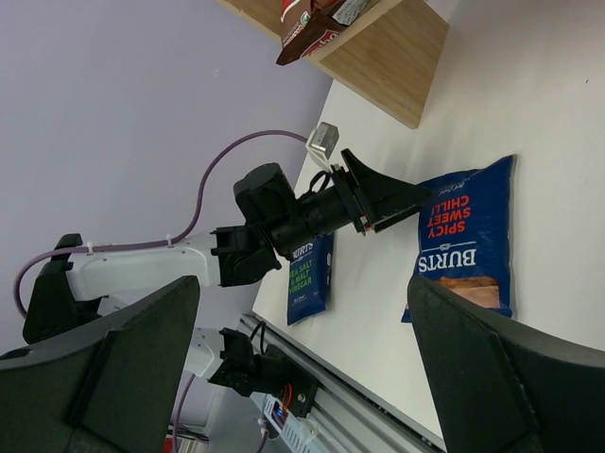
Could you check if the point at (492, 207) is closer to the camera than 200 mm? (Y/N)
N

Give me the depth of the point at (271, 73). In millimeters, please. A rough figure will do. Number only.
959

Measure how far the point at (176, 436) and the point at (492, 207) are from each other. In millimeters, please. A rough figure will do. Number only.
867

The point at (285, 221) from the point at (271, 73), distance (millimeters)? A rough figure will do. Number only.
633

For the point at (231, 196) and the point at (285, 221), which is farther from the camera?
point at (231, 196)

Would the point at (176, 436) be farther from the viewpoint than the point at (291, 217)? (Y/N)
Y

how far away is the point at (265, 24) from the camera in this shot
In millimeters, please. A rough figure will do. Number only.
478

